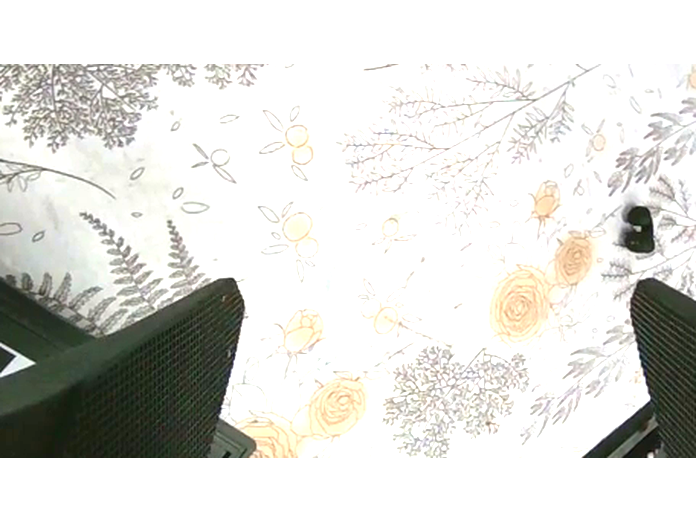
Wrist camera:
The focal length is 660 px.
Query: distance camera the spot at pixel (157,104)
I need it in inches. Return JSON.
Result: {"estimate_in": 9.6}
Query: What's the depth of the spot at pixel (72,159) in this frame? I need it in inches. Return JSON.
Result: {"estimate_in": 9.3}
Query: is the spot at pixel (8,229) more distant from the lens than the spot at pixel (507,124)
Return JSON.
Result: {"estimate": false}
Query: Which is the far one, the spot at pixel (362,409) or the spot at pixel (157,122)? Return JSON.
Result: {"estimate": "spot at pixel (362,409)"}
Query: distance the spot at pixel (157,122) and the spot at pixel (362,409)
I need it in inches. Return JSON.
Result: {"estimate_in": 5.9}
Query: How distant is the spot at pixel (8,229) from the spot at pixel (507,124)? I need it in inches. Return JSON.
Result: {"estimate_in": 8.2}
